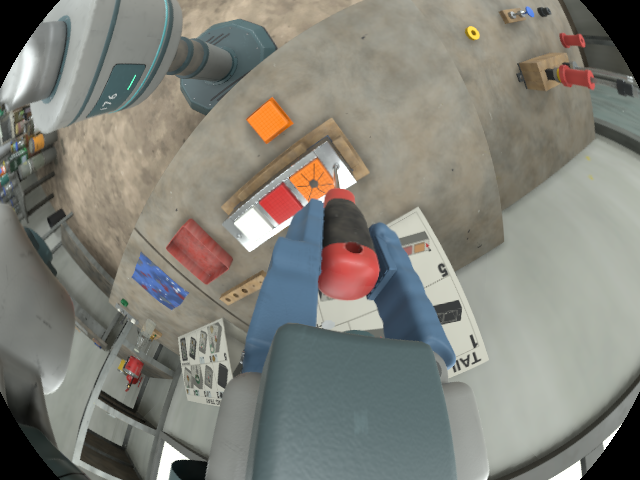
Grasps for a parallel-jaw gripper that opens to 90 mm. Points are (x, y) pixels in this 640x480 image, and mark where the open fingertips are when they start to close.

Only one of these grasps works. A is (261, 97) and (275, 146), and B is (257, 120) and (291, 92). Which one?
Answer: A

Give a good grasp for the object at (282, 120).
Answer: [[253, 133], [286, 107]]

